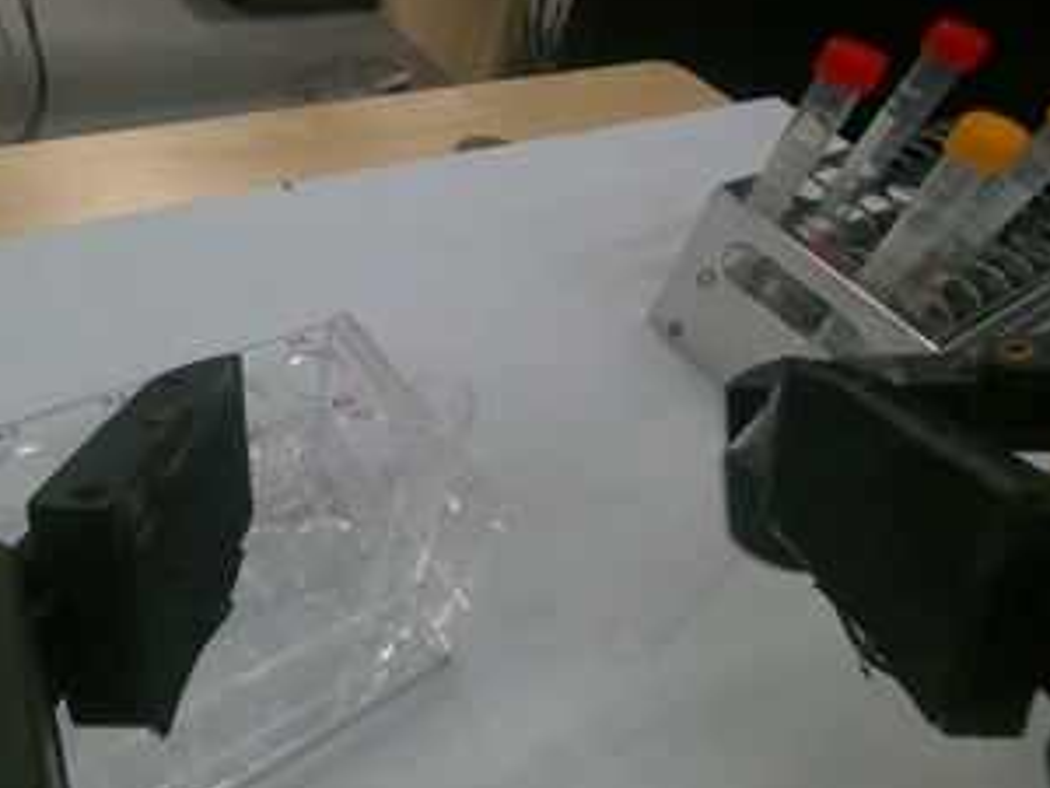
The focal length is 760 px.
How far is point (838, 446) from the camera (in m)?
0.09
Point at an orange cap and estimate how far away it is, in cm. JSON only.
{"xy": [988, 138], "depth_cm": 24.7}
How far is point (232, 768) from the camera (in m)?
0.19
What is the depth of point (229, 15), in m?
2.10
